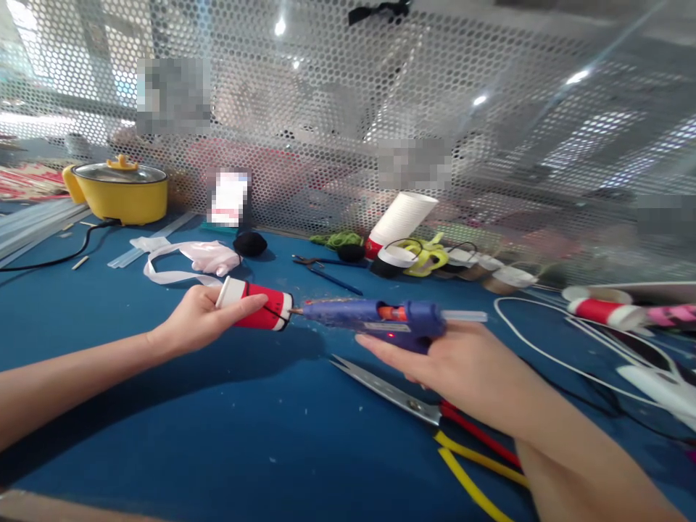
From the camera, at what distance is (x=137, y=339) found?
0.151 m

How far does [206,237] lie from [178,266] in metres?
0.157

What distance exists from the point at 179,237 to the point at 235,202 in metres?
0.161

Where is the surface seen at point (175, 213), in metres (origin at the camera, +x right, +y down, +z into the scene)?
(-0.429, -0.165, 0.483)

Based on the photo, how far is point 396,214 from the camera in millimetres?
531

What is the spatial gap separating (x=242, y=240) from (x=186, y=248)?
119 millimetres

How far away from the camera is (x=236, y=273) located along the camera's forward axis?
0.379 metres

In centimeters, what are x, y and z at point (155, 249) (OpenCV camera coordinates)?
(-33.6, -2.8, 32.8)

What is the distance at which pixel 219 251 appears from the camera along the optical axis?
0.332 m

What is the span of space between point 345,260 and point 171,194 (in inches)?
19.61

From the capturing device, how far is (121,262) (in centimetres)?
27.8

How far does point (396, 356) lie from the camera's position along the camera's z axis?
18.9cm

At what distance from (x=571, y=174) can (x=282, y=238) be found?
1961 mm

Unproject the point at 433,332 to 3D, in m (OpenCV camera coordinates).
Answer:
(0.049, 0.060, 0.175)

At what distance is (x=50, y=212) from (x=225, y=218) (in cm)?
36.0

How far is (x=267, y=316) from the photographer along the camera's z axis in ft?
0.722

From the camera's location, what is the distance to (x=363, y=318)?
18.4 centimetres

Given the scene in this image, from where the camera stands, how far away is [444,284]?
634 mm
